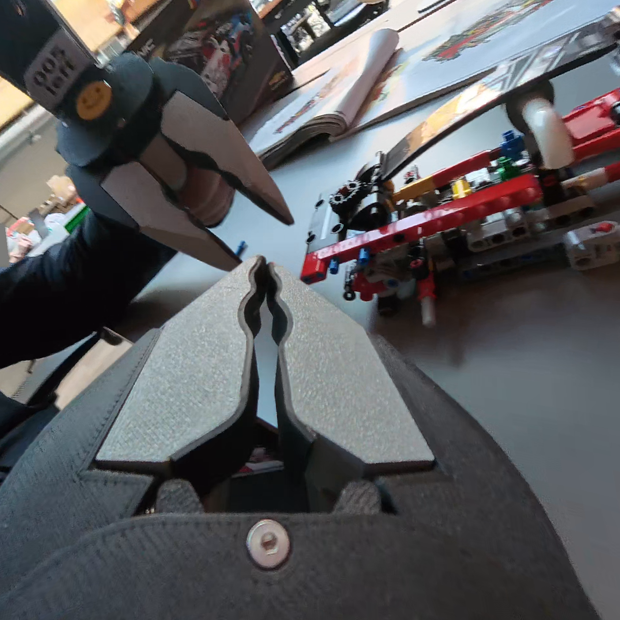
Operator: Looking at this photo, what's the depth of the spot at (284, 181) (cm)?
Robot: ~41.4 cm
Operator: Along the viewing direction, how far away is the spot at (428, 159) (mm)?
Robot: ~273 mm
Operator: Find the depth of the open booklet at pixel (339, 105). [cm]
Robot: ~38.8 cm
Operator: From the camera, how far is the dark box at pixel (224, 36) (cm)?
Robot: ~72.2 cm
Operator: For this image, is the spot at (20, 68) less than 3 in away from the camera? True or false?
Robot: False
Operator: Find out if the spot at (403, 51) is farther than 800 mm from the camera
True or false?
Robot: False
